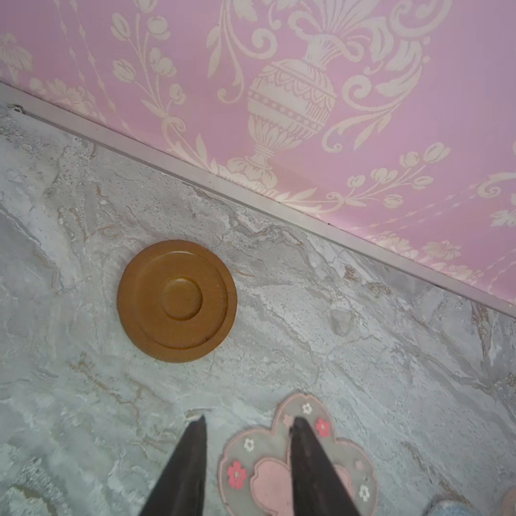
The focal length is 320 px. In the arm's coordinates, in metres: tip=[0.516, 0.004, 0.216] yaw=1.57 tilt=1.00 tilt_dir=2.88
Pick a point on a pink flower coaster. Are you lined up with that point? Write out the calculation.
Pink flower coaster: pixel (254, 468)
Going straight down, the gripper lands at: (154, 436)
Error right in the image ≈ 0.086 m
Error up in the image ≈ -0.024 m
Image right, in the arm's axes = (cos(yaw), sin(yaw)) = (cos(1.57), sin(1.57)) = (0.001, 1.000)
Image up, in the arm's axes = (-sin(yaw), cos(yaw)) = (-1.000, 0.001)
Move = error right × image right + error up × image up = 0.086 × (0.001, 1.000) + (-0.024) × (-1.000, 0.001) = (0.024, 0.086) m
Target = tip + move = (0.516, 0.004) + (0.024, 0.086) = (0.540, 0.090) m
Length of the move = √(0.024² + 0.086²) = 0.089 m
Lined up (within 0.02 m)? 0.089 ≥ 0.02, so no
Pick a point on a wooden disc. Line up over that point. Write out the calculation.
Wooden disc: pixel (178, 292)
Going straight down, the gripper lands at: (154, 436)
Error right in the image ≈ 0.008 m
Error up in the image ≈ 0.112 m
Image right, in the arm's axes = (cos(yaw), sin(yaw)) = (cos(1.57), sin(1.57)) = (0.001, 1.000)
Image up, in the arm's axes = (-sin(yaw), cos(yaw)) = (-1.000, 0.001)
Move = error right × image right + error up × image up = 0.008 × (0.001, 1.000) + 0.112 × (-1.000, 0.001) = (-0.112, 0.008) m
Target = tip + move = (0.516, 0.004) + (-0.112, 0.008) = (0.404, 0.012) m
Length of the move = √((-0.112)² + 0.008²) = 0.112 m
Lined up before moving (within 0.02 m)? 0.112 ≥ 0.02, so no
